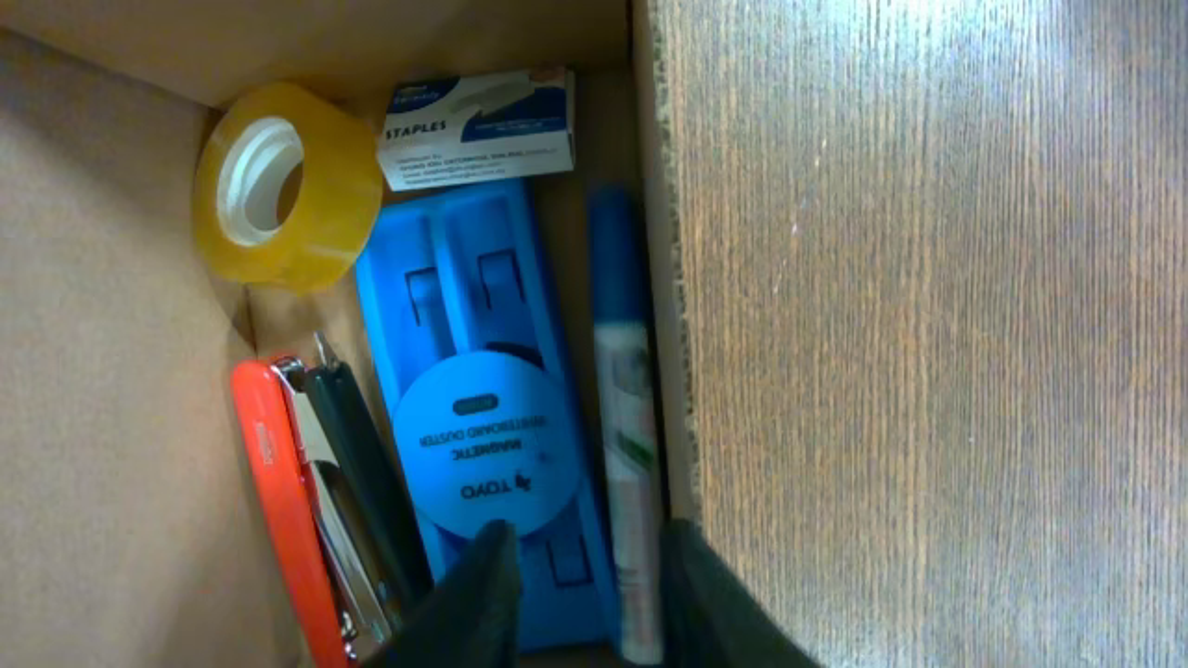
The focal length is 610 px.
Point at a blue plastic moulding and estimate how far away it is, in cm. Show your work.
Location: (455, 288)
Endpoints: (397, 447), (574, 406)
Span in the image = √((574 − 397)² + (447 − 406)²) = 182 px
True span ≈ 5.1 cm
Depth = focal length × true span ÷ span in the image = 610 × 5.1 ÷ 182 = 17.1 cm
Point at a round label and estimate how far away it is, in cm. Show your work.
Location: (485, 425)
Endpoints: (399, 452), (573, 438)
Span in the image = √((573 − 399)² + (452 − 438)²) = 175 px
True span ≈ 4.9 cm
Depth = focal length × true span ÷ span in the image = 610 × 4.9 ÷ 175 = 17.1 cm
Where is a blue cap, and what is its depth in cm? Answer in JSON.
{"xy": [620, 249], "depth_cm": 15.9}
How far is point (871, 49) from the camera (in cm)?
17.6
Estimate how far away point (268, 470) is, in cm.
17.9
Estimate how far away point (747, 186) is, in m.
0.182
